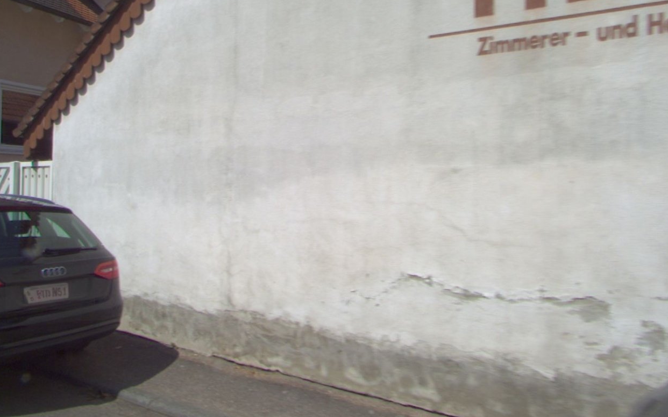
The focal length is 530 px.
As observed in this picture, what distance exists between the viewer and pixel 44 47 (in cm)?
1092

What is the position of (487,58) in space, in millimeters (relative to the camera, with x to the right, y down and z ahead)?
(1008, -955, 3509)

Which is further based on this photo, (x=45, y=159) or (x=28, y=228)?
(x=45, y=159)

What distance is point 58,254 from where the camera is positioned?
13.1 feet

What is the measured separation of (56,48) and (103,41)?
7.05m

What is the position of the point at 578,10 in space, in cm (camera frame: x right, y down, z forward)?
(147, -116, 324)

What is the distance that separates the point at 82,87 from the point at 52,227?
1606 millimetres

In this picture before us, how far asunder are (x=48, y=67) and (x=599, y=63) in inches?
444

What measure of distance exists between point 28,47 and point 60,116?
6.11 metres

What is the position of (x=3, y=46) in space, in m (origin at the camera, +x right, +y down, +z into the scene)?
(-6.73, -3.18, 10.12)

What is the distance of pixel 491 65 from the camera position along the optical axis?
351 cm

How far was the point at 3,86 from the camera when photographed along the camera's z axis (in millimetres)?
10241

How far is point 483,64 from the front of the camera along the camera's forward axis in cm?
353

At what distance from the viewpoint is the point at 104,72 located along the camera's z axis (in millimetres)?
5534

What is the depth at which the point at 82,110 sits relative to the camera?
5.79 metres

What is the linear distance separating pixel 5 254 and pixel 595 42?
474 centimetres

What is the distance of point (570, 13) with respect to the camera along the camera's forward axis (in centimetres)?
326

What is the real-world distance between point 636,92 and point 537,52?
0.60 meters

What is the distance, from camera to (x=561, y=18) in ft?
10.8
